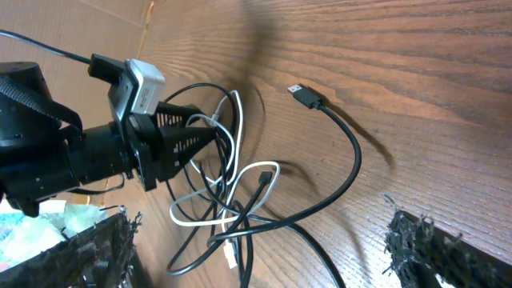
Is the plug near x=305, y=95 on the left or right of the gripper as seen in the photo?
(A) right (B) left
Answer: (A)
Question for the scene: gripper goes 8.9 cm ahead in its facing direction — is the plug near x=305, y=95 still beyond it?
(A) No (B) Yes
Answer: (B)
